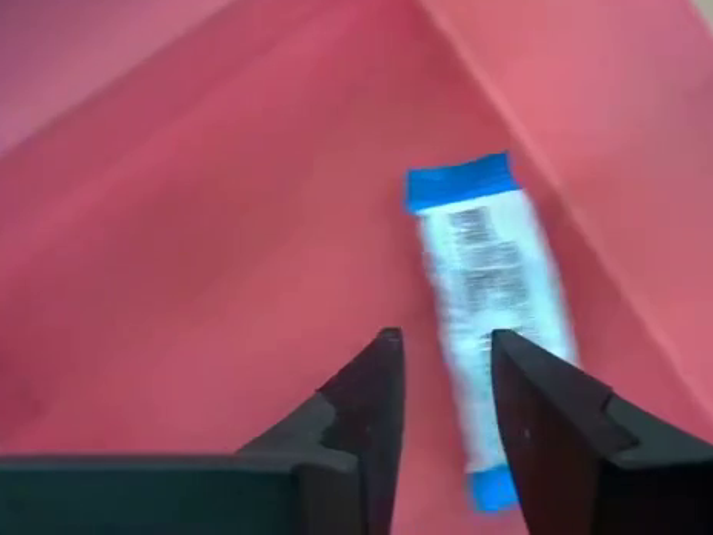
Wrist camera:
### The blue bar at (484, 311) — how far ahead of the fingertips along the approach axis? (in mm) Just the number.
22

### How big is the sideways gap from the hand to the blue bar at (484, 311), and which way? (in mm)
right: 11

